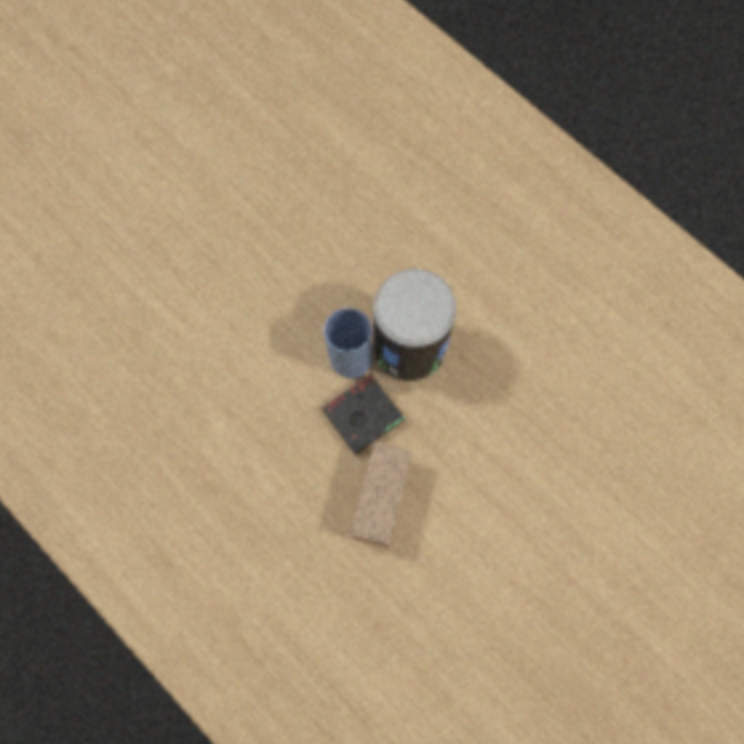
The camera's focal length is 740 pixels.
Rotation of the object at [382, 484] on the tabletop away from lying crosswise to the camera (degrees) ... 76
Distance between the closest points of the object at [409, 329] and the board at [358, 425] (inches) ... 0.5
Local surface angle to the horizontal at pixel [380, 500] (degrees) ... 0
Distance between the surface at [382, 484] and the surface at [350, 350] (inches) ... 6.0
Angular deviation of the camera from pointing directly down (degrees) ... 19
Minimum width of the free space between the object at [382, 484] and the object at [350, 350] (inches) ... 3.1
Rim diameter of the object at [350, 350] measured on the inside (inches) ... 1.6
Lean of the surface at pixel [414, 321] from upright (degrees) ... 90
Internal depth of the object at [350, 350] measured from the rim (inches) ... 2.9
